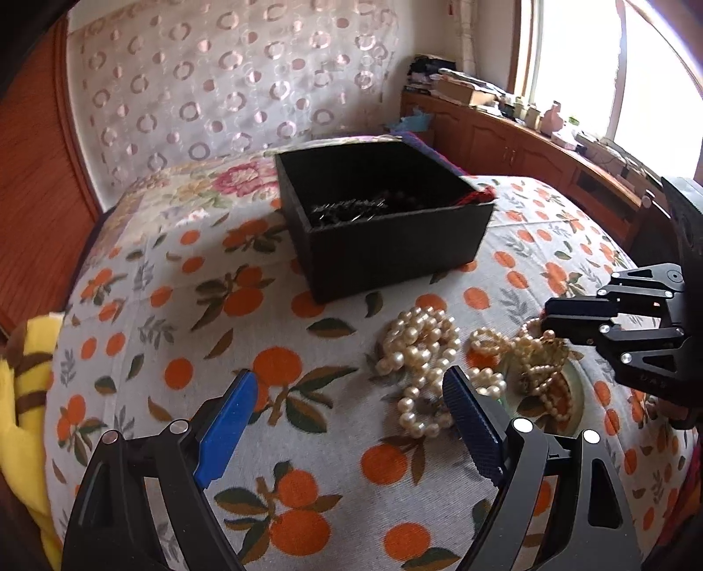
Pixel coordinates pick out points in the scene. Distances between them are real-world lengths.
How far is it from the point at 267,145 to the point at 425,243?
2007 mm

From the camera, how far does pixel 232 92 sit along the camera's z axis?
1295mm

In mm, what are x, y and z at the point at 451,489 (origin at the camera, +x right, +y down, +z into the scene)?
(48, 91, 98)

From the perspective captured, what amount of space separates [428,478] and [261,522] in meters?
0.08

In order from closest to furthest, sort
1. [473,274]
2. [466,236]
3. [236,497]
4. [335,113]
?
1. [236,497]
2. [466,236]
3. [473,274]
4. [335,113]

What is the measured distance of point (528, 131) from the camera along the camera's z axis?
99.1 cm

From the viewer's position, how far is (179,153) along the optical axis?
1.43 meters

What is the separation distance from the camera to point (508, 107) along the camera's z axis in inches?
48.07

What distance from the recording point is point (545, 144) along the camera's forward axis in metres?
0.91

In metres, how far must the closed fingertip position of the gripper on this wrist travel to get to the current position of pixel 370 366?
0.02

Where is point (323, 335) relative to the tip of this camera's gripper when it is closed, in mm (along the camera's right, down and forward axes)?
(-16, -14, 24)

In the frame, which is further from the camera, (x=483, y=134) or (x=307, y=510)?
(x=483, y=134)

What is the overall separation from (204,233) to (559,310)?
11.86 inches

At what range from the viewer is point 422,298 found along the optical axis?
17.5 cm

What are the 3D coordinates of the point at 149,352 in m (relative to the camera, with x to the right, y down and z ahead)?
(-0.133, 0.035, 0.139)

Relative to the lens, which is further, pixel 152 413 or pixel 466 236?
pixel 466 236

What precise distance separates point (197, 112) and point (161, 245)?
6.012 ft

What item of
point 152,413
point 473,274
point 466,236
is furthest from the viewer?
point 473,274

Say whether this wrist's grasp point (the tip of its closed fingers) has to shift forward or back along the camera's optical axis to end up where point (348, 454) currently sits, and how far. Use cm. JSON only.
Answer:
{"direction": "back", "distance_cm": 1.9}

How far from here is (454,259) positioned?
0.603 ft

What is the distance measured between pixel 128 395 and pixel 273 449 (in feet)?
0.34

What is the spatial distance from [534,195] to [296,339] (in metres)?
0.37

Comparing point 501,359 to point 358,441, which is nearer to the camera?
point 358,441

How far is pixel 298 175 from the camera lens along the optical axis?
0.706 ft

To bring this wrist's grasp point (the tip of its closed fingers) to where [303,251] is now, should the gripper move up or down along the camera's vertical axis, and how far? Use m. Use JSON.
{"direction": "up", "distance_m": 0.062}

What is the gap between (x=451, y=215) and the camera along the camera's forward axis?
0.15 meters

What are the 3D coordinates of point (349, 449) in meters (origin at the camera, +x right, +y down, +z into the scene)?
(-0.001, 0.071, 0.113)
